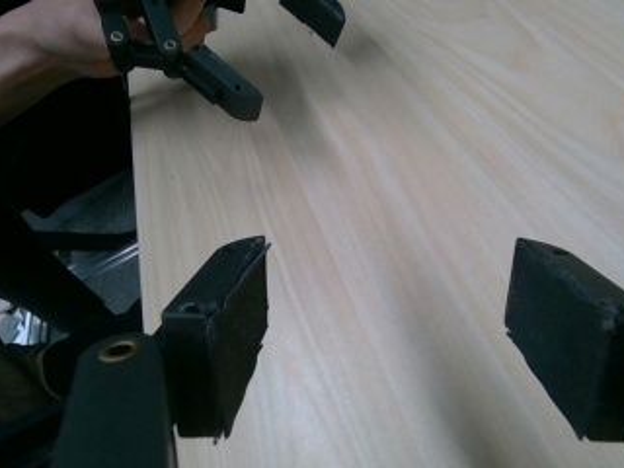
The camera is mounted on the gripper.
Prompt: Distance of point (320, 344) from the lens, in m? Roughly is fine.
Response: Roughly 0.18 m.

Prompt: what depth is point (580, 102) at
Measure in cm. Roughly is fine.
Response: Roughly 19 cm.

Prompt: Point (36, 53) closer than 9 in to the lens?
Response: No.

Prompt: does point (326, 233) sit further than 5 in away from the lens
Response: Yes.

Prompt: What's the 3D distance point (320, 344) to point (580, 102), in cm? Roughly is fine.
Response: Roughly 17 cm.

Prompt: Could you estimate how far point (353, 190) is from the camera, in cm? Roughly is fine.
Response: Roughly 22 cm.

